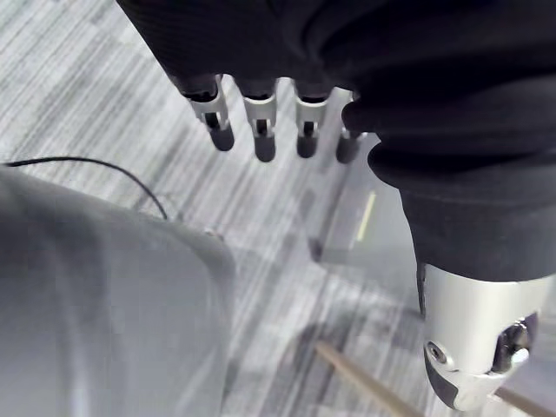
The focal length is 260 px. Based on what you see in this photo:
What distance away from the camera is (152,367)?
15.4 centimetres

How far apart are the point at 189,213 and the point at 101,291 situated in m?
0.427

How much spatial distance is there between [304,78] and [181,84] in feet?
0.168

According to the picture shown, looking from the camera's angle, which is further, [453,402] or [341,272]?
[341,272]

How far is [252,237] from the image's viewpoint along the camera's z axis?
56.8cm

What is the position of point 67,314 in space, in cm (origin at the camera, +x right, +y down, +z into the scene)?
(-8.5, 3.8, 10.4)

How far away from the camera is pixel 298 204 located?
0.618m

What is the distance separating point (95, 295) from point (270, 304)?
0.473 m

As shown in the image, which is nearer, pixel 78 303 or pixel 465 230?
pixel 465 230

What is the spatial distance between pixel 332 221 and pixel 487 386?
53.0 centimetres

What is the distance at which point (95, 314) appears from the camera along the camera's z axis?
0.117 m

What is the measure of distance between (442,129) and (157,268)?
17.0cm

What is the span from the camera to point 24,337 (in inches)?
3.48

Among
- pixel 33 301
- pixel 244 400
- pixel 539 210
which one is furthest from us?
pixel 244 400

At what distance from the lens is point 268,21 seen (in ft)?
0.219

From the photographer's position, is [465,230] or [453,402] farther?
[453,402]

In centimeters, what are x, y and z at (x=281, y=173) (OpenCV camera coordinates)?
(-0.9, -10.4, 61.4)

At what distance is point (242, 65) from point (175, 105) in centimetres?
54.8

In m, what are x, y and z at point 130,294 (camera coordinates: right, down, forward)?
(-0.081, 0.040, 0.140)

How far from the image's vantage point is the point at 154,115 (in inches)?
21.34

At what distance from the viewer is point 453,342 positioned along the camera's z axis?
88mm

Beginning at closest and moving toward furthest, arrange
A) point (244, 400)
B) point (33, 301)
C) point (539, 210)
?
point (539, 210), point (33, 301), point (244, 400)

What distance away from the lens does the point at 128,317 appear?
5.34 inches
